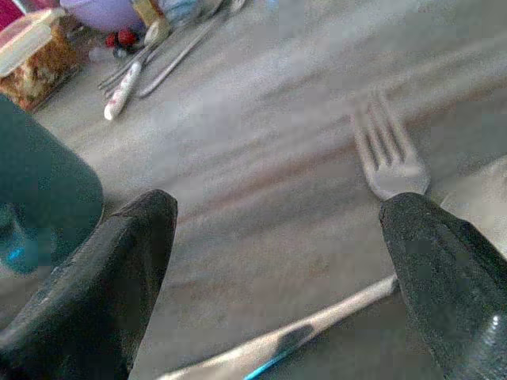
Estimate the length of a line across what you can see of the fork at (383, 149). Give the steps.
Real size ≈ 2.5 cm
Edges: (361, 162), (409, 136)
Size in pixels = √((409 − 361)² + (162 − 136)²) = 55 px
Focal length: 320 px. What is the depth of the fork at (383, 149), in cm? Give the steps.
Distance = focal length × real size / size in pixels = 320 × 2.5 / 55 = 14.5 cm
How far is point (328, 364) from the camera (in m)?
0.105
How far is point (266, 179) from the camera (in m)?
0.167
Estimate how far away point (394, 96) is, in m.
0.165
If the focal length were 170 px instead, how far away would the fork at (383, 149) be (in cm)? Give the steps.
Distance = focal length × real size / size in pixels = 170 × 2.5 / 55 = 7.7 cm
